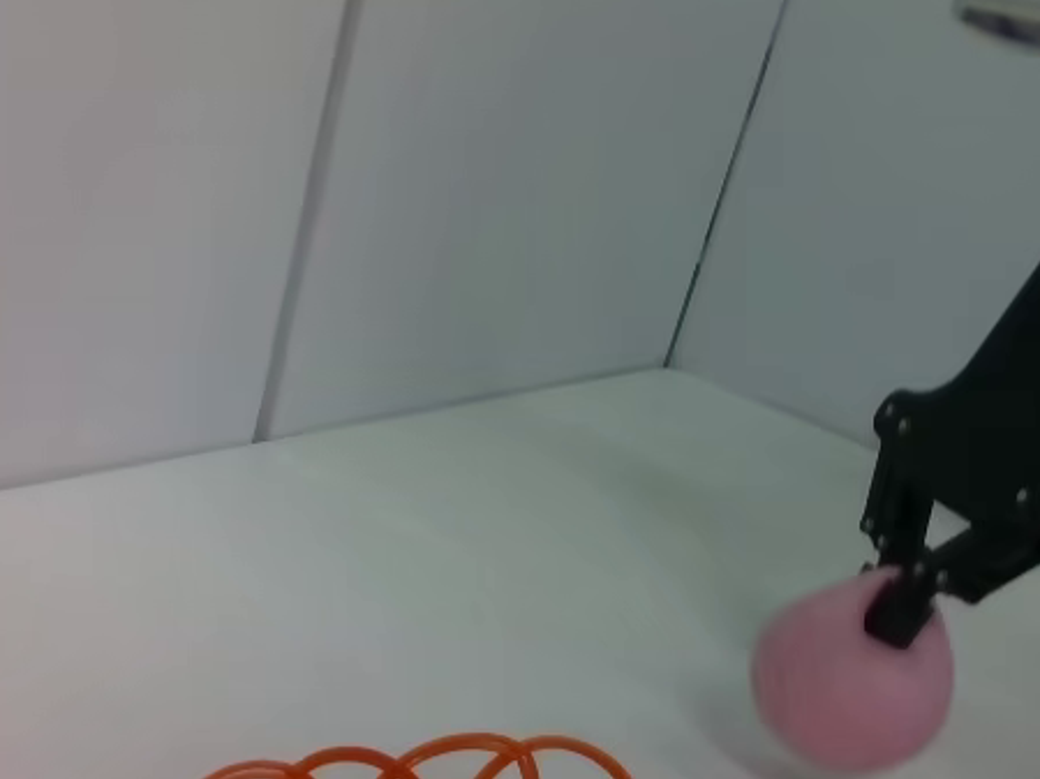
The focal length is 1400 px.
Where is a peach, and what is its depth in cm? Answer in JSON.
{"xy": [840, 685], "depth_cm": 44.9}
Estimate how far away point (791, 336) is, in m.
0.918
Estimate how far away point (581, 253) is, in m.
0.787
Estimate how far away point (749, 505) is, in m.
0.738
